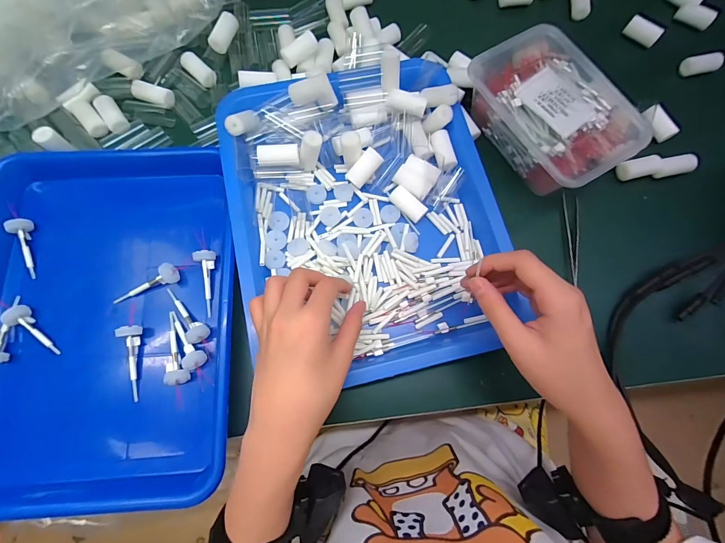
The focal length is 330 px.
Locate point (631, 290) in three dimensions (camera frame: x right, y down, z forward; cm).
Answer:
(28.2, 2.0, 34.6)

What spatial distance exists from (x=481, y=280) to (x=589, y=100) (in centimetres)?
24.2

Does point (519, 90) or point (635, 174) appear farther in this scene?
point (635, 174)

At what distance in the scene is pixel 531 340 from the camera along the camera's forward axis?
9.17 inches

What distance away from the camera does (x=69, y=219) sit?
38.3 cm

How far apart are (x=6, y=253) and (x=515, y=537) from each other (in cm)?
52.0

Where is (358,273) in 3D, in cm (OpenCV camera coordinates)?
(-0.3, 0.2, 33.6)

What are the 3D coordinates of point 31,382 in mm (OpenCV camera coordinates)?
(-308, 103, 315)

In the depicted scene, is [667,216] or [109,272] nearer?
[667,216]

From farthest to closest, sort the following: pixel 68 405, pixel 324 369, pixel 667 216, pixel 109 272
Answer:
1. pixel 109 272
2. pixel 667 216
3. pixel 68 405
4. pixel 324 369

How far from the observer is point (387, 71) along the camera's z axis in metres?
0.367

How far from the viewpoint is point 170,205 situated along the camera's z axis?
45.3cm

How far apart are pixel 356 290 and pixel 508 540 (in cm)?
22.4

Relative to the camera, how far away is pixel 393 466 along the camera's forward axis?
385 millimetres

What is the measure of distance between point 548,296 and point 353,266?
0.580 ft

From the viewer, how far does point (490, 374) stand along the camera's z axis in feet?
1.042

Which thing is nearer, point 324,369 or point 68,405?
point 324,369

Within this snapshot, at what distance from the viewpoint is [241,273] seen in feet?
1.036

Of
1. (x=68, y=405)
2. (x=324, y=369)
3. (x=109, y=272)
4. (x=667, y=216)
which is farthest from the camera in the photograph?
(x=109, y=272)

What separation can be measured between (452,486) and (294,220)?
0.306 meters

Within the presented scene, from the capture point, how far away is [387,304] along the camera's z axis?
33.2cm

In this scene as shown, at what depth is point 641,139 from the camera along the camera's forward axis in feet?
1.070

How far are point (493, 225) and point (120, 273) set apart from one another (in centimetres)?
42.5
